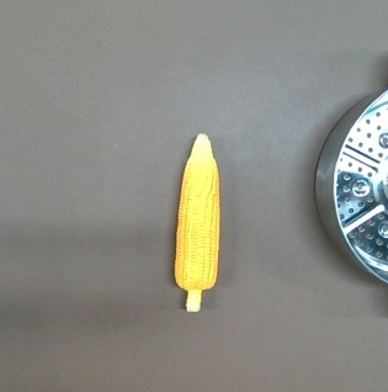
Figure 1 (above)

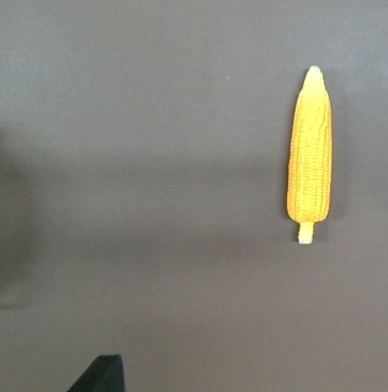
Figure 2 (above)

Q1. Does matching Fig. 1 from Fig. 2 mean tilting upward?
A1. yes

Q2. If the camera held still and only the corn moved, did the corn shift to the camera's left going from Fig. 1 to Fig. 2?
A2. no

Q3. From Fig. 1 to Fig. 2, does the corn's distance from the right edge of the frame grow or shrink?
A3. shrink

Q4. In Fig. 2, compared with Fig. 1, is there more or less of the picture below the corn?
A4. more

